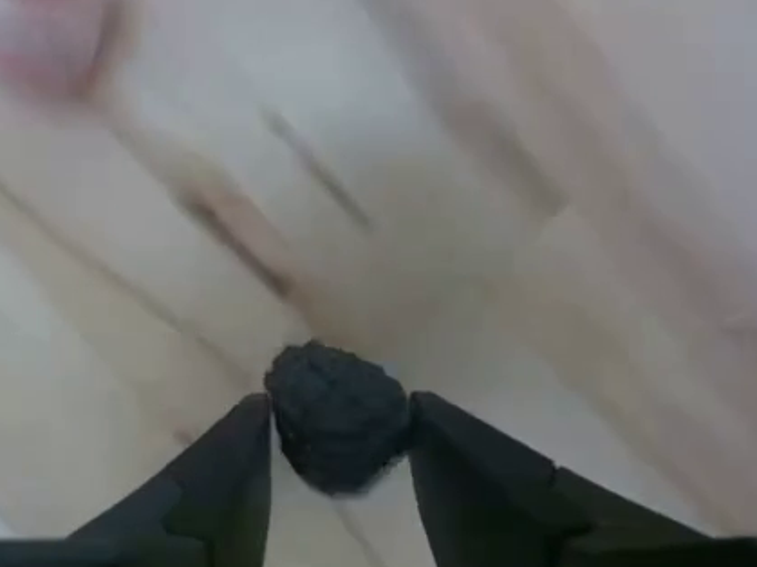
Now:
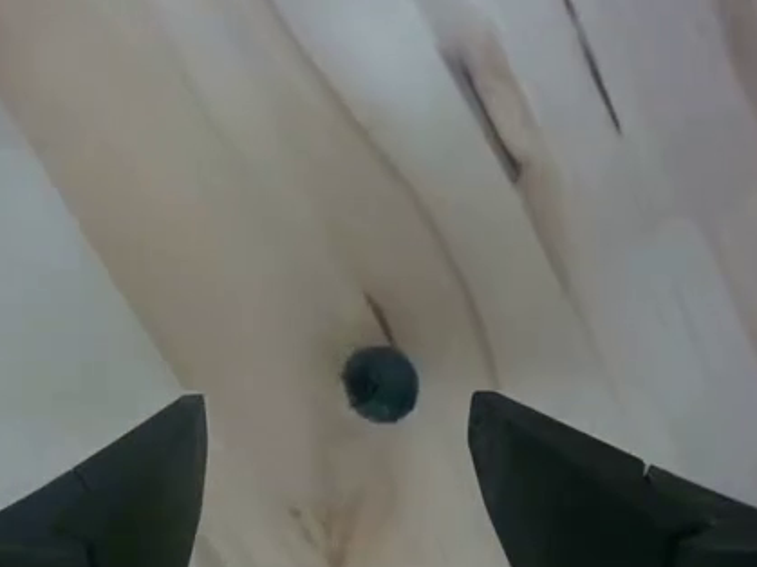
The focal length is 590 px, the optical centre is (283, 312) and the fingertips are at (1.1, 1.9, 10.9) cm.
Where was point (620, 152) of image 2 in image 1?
[374, 243]
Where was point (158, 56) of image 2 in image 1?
out of view
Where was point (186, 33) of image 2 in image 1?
out of view
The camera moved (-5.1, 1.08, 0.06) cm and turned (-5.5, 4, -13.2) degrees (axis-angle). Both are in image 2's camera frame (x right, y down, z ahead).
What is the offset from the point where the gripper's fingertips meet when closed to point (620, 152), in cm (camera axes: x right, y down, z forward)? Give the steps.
Match in image 1: (374, 243)
Lens distortion: small
With the camera's turn undone = (374, 243) rotated by (5.5, -4, 13.2) degrees = (353, 204)
Disparity in x = 353 − 620 = -267 px
Pixels from centre = 353 − 283 = 70 px
Depth = (focal length × move right − pixels from centre × move ahead) / disparity = (590 × (-5.1) − 70 × 0.06) / (-267) = (-3009 − 4.2) / (-267) = -3013.2 / (-267) = 11.3 cm
Right of the camera = (x − centre x) × depth / focal length = (620 − 283) × 11.3 / 590 = 6.5 cm
Down from the camera = (y − centre y) × depth / focal length = (152 − 312) × 11.3 / 590 = -3.1 cm
Offset = (right, down, depth) − fingertips = (6.5, -3.1, 11.3) − (1.1, 1.9, 10.9) = (5.4, -5.0, 0.4) cm
Between the fingers? no
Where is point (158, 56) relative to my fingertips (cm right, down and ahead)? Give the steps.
Match in image 1: out of view, so can't triangulate
Depth by eye ≈ 11.0 cm
Right of the camera = (x − centre x) × depth / focal length = (158 − 283) × 11.0 / 590 = -2.3 cm
Down from the camera = (y − centre y) × depth / focal length = (56 − 312) × 11.0 / 590 = -4.8 cm
Offset = (right, down, depth) − fingertips = (-2.3, -4.8, 11.0) − (1.1, 1.9, 10.9) = (-3.4, -6.7, 0.1) cm
Between the fingers? no
